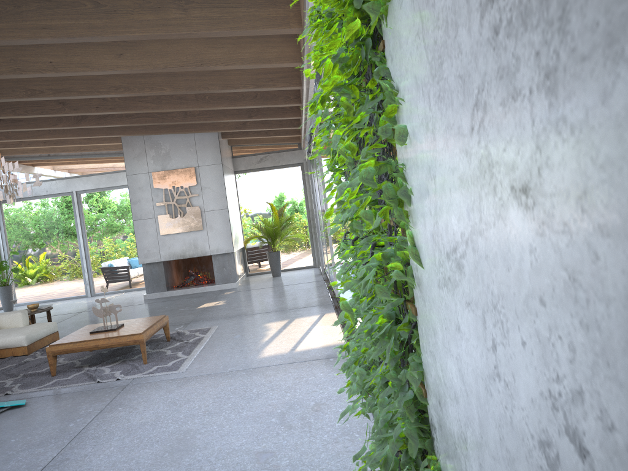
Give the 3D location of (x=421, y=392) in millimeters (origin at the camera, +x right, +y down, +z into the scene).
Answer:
(269, 393, 1357)

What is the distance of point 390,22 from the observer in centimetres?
121

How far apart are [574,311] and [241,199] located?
13447mm

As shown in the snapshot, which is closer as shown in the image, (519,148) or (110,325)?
(519,148)

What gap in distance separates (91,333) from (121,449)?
2.89 m

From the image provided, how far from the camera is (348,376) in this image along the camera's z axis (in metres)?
2.55

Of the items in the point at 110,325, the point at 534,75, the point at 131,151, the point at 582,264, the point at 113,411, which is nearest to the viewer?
the point at 582,264

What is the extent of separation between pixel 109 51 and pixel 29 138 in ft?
18.7

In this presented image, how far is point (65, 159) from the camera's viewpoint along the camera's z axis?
13.6 metres

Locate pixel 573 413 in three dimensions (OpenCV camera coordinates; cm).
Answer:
(27, 18, 56)

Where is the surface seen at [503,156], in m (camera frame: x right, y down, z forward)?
(0.23, -0.10, 0.66)

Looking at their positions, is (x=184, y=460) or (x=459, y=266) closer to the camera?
(x=459, y=266)

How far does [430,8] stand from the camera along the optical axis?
0.89 metres

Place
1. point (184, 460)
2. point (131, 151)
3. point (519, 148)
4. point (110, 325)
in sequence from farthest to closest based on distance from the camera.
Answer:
point (131, 151) → point (110, 325) → point (184, 460) → point (519, 148)

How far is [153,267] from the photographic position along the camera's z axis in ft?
38.6

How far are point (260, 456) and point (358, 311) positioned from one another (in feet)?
5.38

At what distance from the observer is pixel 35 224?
44.9 ft

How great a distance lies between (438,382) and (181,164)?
10991 millimetres

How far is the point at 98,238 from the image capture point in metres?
13.7

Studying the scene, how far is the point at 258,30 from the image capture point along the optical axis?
5.13 m

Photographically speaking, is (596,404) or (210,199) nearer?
(596,404)

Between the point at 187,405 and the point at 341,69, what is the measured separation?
11.4ft

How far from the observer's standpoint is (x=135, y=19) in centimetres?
509
